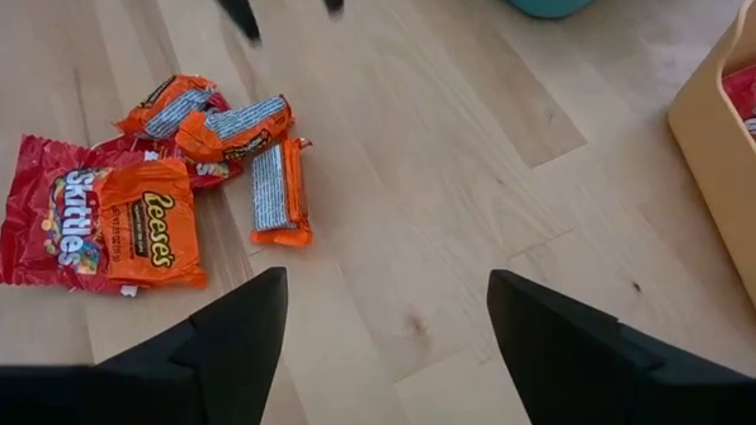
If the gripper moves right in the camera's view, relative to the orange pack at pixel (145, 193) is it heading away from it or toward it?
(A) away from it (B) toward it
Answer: (A) away from it
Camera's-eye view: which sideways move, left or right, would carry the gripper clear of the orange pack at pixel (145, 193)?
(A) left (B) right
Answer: (B) right
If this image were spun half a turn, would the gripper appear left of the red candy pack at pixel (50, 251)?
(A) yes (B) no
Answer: (A) yes
